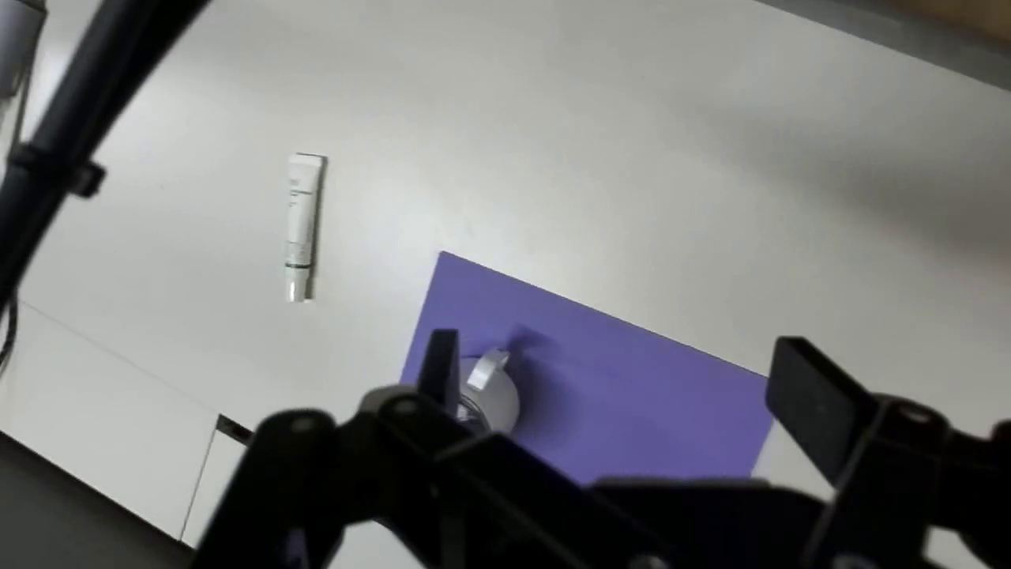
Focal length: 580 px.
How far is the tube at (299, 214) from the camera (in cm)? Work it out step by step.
True span ≈ 14.6 cm
Edges: (289, 301), (307, 154)
Apparent span = √((307 - 289)² + (301 - 154)²) = 148 px
Distance = focal length · true span / apparent span = 580 · 14.6 / 148 = 57.2 cm
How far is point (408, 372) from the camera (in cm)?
57.6
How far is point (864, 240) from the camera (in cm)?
45.9
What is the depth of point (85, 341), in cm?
67.2
